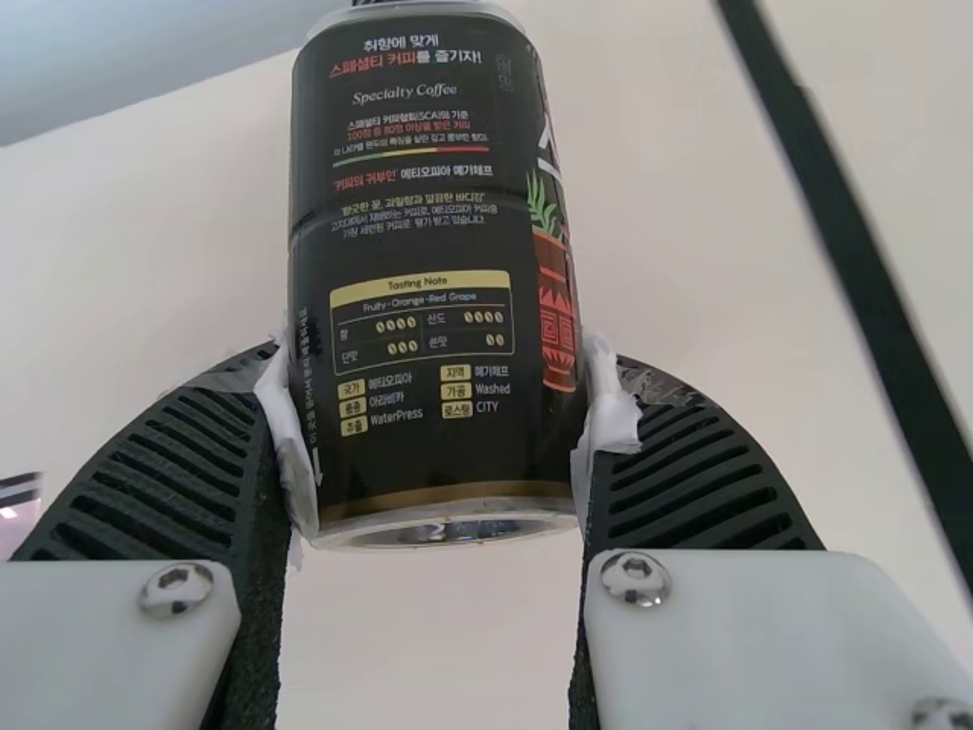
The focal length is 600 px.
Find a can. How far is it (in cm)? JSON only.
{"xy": [437, 368], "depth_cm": 9.7}
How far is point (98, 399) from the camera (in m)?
0.274
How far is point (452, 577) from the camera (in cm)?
21.9
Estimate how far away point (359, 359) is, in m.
0.099
